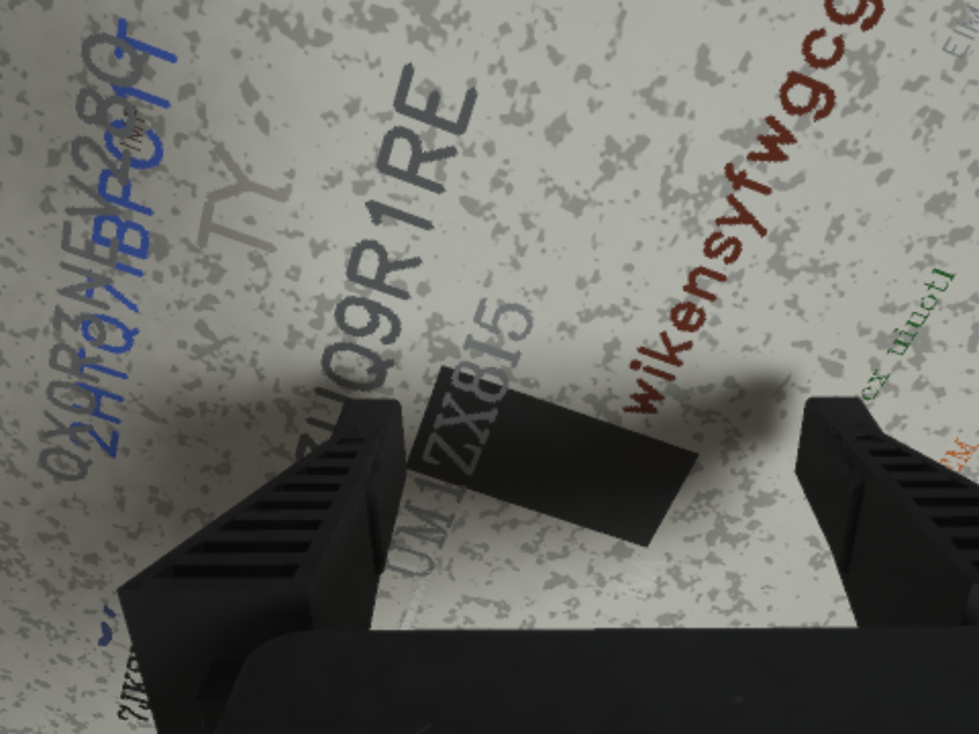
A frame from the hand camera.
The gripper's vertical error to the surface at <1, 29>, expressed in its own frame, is 6 cm up.
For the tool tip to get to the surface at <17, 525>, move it 12 cm to the left, 4 cm down and 2 cm forward.
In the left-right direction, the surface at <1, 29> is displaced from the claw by 9 cm to the left.
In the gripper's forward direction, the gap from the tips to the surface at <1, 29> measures 2 cm.
